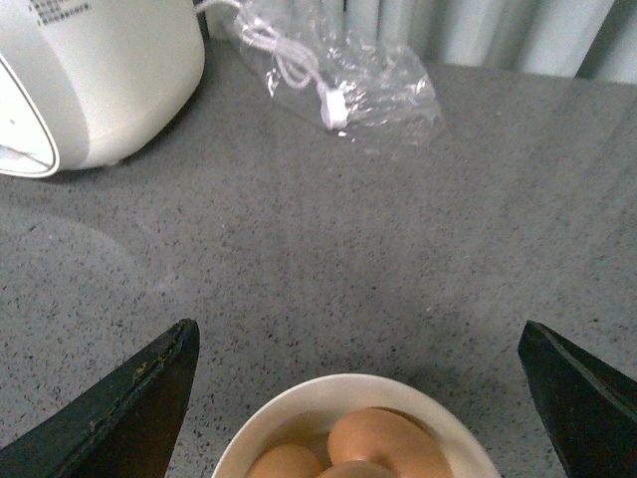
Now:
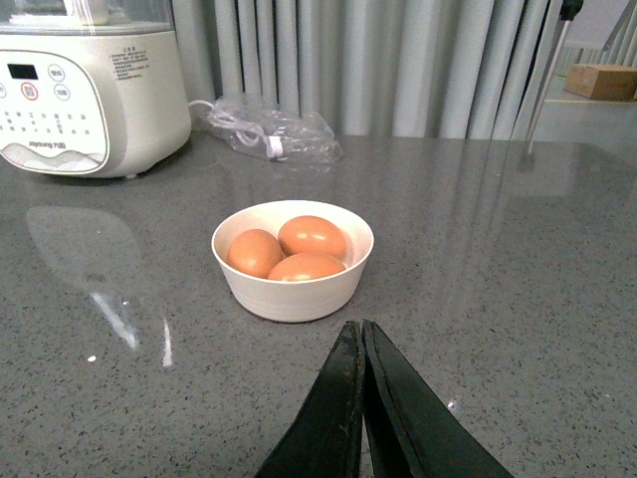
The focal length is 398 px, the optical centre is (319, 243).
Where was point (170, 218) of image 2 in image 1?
[158, 287]
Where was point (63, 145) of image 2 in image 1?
out of view
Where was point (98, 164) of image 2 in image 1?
[47, 168]
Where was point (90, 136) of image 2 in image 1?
[19, 129]
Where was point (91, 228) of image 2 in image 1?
[36, 304]
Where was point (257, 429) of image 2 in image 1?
out of view
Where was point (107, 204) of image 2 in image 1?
[69, 237]
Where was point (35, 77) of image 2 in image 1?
out of view
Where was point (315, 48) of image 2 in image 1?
out of view
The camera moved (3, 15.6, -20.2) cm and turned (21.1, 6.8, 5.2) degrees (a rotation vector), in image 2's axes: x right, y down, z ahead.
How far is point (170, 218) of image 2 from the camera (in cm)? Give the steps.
In image 1: (158, 287)
Lens distortion: small
Without the rotation = (158, 287) rotated by (-21.1, -6.8, -5.2) degrees = (86, 479)
Disparity in y = 479 - 218 = 261 px
Pixels from centre = 479 - 243 = 236 px
Depth = (focal length · move down - pixels from centre · move ahead) / disparity = (398 · 15.6 - 236 · (-20.2)) / 261 = (6208.8 - (-4767.2)) / 261 = 10976 / 261 = 42.1 cm
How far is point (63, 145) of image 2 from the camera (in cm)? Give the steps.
In image 1: out of view, so can't triangulate
Estimated depth ≈ 44.5 cm
